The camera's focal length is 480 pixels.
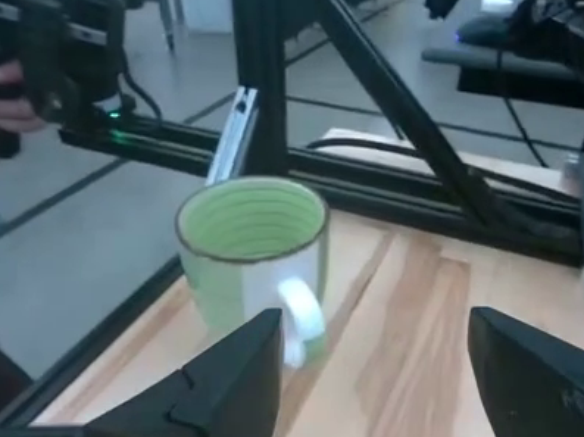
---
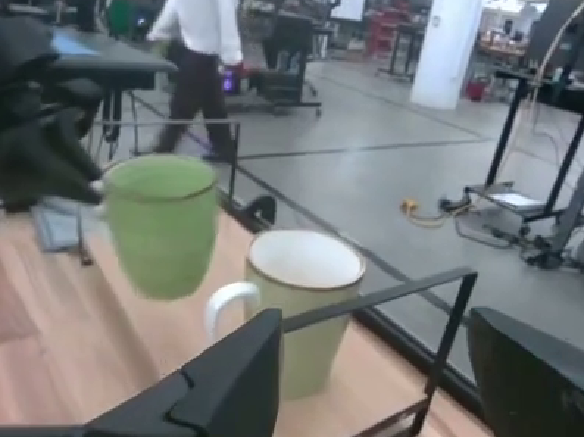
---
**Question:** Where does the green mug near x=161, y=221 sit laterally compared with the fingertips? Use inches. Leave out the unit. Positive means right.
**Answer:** -5

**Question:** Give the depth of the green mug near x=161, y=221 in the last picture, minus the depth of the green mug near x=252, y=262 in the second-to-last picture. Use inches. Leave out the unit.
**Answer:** 5

